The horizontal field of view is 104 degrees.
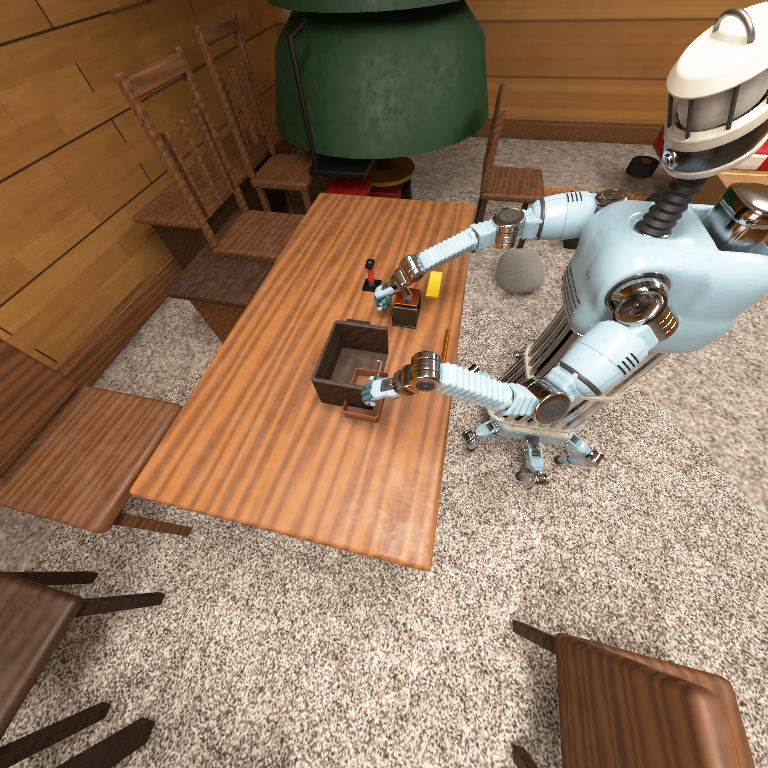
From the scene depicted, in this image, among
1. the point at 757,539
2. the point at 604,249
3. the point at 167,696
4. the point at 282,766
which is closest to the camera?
the point at 604,249

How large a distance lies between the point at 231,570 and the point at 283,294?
4.180ft

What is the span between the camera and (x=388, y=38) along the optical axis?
1697mm

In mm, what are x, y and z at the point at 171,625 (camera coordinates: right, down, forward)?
(-913, 1038, 1290)

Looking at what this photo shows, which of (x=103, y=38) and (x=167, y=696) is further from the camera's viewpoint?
(x=103, y=38)

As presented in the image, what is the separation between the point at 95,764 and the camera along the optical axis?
91.2 centimetres

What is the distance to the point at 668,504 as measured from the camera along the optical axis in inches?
57.64

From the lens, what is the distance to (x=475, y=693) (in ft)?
3.755

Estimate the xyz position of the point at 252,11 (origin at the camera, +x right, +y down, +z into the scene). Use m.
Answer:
(-1.318, -3.733, 3.008)

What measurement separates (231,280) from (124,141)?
1.533m

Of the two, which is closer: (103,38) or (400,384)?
(400,384)

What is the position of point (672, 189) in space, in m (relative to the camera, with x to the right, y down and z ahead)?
(0.609, -0.411, 0.634)

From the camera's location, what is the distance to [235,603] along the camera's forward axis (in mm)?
1322

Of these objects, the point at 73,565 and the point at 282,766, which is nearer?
the point at 282,766

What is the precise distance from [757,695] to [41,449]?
2853mm

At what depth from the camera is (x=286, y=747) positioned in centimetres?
109.0

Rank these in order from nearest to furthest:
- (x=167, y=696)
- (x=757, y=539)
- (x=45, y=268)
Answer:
(x=167, y=696) < (x=757, y=539) < (x=45, y=268)

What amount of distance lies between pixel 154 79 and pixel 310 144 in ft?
2.842

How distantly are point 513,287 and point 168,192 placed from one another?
260.3 cm

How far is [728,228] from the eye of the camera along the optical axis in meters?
0.651

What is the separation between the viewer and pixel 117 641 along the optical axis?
1.268 metres

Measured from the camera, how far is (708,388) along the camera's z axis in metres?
1.787

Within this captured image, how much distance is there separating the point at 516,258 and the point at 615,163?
2.334m
